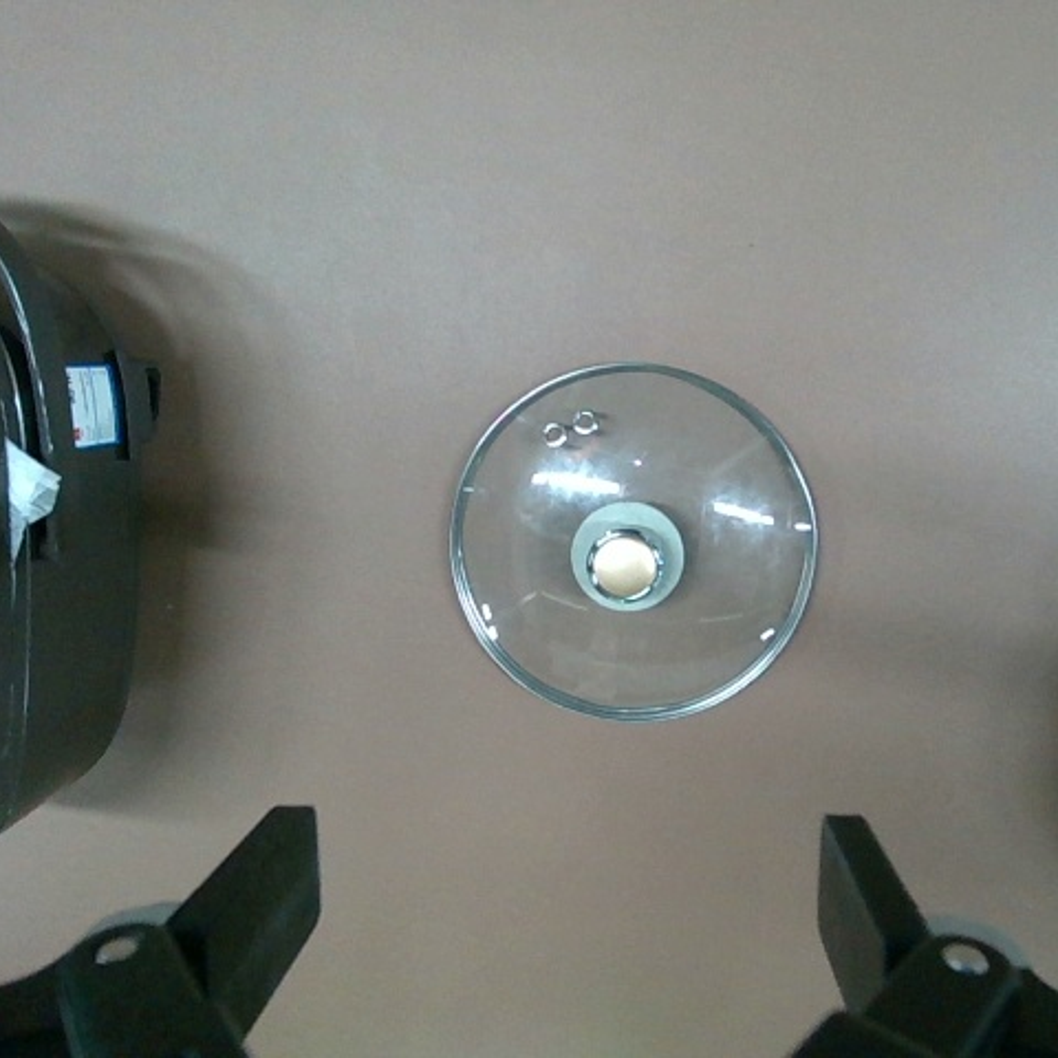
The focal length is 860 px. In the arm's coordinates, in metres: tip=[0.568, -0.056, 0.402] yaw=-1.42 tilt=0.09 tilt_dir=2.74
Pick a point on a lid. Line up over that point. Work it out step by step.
Lid: at (633, 527)
Where the gripper would land: (633, 549)
Error right in the image ≈ 0.000 m
Error up in the image ≈ 0.012 m
Image right, in the arm's axes = (cos(yaw), sin(yaw)) = (cos(-1.42), sin(-1.42)) = (0.150, -0.989)
Image up, in the arm's axes = (-sin(yaw), cos(yaw)) = (0.989, 0.150)
Move = error right × image right + error up × image up = 0.000 × (0.150, -0.989) + 0.012 × (0.989, 0.150) = (0.012, 0.002) m
New position = tip + move = (0.568, -0.056) + (0.012, 0.002) = (0.580, -0.054) m
Length of the move = √(0.012² + 0.002²) = 0.012 m
Already lined up (within 0.02 m)? 0.012 < 0.02, so yes
